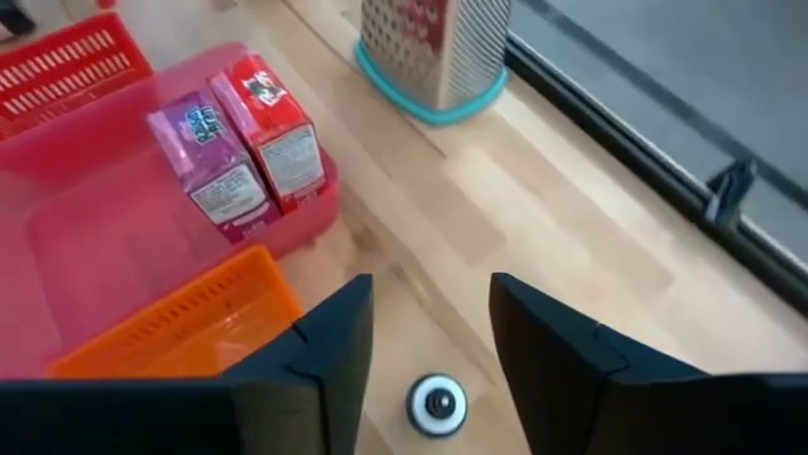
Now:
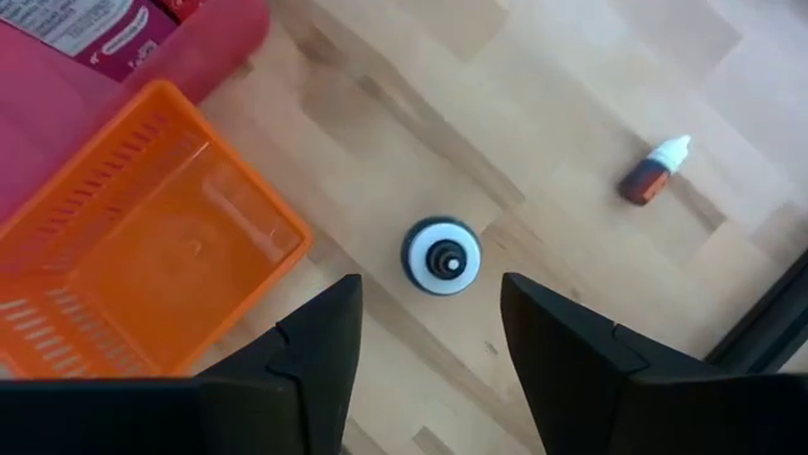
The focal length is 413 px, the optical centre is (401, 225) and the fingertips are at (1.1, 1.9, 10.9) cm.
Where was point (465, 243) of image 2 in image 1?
[455, 392]
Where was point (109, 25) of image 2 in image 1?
[245, 210]
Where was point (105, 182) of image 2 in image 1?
[191, 309]
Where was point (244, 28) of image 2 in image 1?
[319, 220]
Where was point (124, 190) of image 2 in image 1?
[199, 318]
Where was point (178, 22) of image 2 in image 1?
[282, 213]
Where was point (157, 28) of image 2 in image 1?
[269, 215]
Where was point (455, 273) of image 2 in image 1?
[447, 411]
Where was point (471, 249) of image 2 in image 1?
[459, 395]
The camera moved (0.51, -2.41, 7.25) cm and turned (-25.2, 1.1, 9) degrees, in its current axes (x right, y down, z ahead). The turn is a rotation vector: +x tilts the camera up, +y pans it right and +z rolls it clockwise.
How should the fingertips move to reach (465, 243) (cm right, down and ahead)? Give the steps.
Match in image 1: (455, 392)
Lens distortion: small
Corrected for the turn = (455, 392) rotated by (25.2, -1.1, -9) degrees = (453, 194)
Shift in y = 194 - 243 = -49 px
Pixels from centre = 194 - 225 = -31 px
Depth = (focal length · move down - pixels from centre · move ahead) / shift = (413 · (-2.41) - (-31) · 7.25) / (-49) = (-995.33 - (-224.75)) / (-49) = -770.58 / (-49) = 15.7 cm
Right of the camera = (x - centre x) · depth / focal length = (465 - 401) · 15.7 / 413 = 2.4 cm
Down from the camera = (y - centre y) · depth / focal length = (243 - 225) · 15.7 / 413 = 0.7 cm
From the fingertips = (right, down, depth) - fingertips = (2.4, 0.7, 15.7) - (1.1, 1.9, 10.9) = (1.3, -1.2, 4.8) cm
Between the fingers? no
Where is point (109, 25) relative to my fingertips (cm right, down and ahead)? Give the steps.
Match in image 1: (245, 210)
Lens distortion: small
Corrected for the turn = (245, 210) rotated by (25.2, -1.1, -9) degrees = (202, 42)
Shift in x = 202 - 109 = 93 px
Pixels from centre = 202 - 401 = -199 px
Depth = (focal length · move right - pixels from centre · move ahead) / shift = (413 · 0.51 - (-199) · 7.25) / 93 = (210.63 - (-1442.75)) / 93 = 1653.38 / 93 = 17.8 cm
Right of the camera ≈ -12.8 cm
Down from the camera ≈ -8.7 cm
From the fingertips = (right, down, depth) - fingertips = (-12.8, -8.7, 17.8) - (1.1, 1.9, 10.9) = (-13.9, -10.6, 6.9) cm
Between the fingers? no
